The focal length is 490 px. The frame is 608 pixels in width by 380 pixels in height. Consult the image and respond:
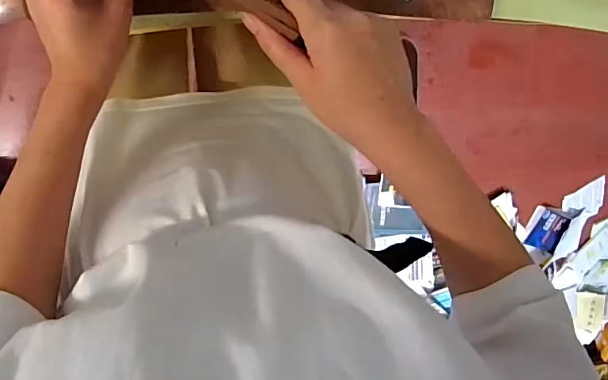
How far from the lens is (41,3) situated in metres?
0.279

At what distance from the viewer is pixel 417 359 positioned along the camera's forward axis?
9.19 inches

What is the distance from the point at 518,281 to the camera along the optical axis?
326mm

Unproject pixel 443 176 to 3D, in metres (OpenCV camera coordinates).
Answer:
(0.094, -0.009, 0.317)

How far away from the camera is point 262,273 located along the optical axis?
27.4 centimetres

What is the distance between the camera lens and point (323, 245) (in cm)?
29.2

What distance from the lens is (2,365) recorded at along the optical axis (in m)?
0.221

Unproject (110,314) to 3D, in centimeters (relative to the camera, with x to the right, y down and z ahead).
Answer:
(-9.6, 6.4, 22.8)

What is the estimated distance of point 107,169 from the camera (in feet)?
1.319

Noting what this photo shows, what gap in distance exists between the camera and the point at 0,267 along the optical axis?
27.2 cm

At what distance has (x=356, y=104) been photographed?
30.4 cm
